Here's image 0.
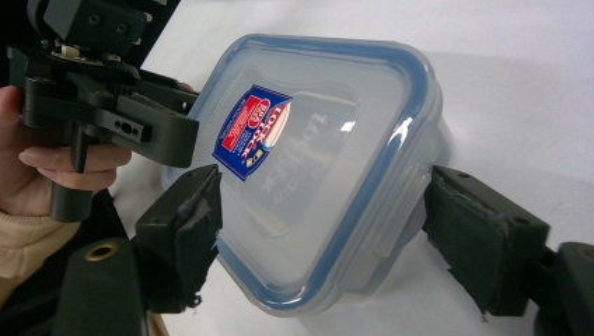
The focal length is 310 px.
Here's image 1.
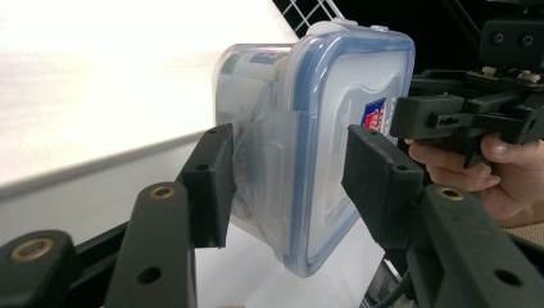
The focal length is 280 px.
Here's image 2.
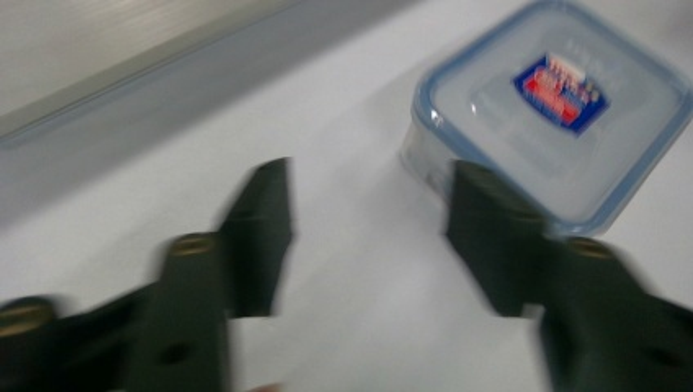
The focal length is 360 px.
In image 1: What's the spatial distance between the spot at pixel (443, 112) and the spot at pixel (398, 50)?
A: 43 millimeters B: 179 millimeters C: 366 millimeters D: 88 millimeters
A
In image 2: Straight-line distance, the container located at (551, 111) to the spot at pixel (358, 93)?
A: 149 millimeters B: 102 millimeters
B
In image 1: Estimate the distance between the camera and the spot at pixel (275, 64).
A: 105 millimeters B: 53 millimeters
A
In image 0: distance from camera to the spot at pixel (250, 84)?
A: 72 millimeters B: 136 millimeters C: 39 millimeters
B
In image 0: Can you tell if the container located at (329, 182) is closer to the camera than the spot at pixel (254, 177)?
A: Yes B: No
A
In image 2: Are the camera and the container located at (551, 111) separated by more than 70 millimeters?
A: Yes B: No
A
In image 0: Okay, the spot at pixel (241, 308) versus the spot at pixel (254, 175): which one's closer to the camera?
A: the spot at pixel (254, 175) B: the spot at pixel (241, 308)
A
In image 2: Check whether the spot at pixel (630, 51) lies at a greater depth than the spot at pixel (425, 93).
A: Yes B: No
A
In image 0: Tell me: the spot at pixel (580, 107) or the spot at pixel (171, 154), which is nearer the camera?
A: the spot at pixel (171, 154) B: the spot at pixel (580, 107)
B
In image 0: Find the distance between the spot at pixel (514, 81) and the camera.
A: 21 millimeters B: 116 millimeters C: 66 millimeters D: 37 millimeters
B
